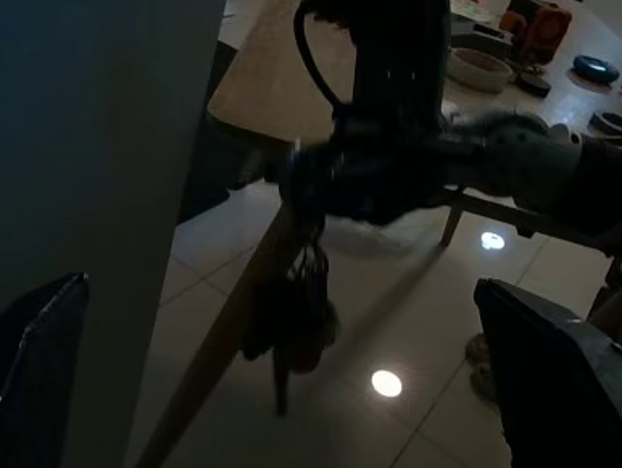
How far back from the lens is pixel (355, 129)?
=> 326 mm
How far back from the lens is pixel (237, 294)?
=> 763 mm
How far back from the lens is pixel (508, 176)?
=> 384 mm
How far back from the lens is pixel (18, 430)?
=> 73 mm
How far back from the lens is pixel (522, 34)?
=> 982 mm
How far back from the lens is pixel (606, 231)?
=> 397 mm
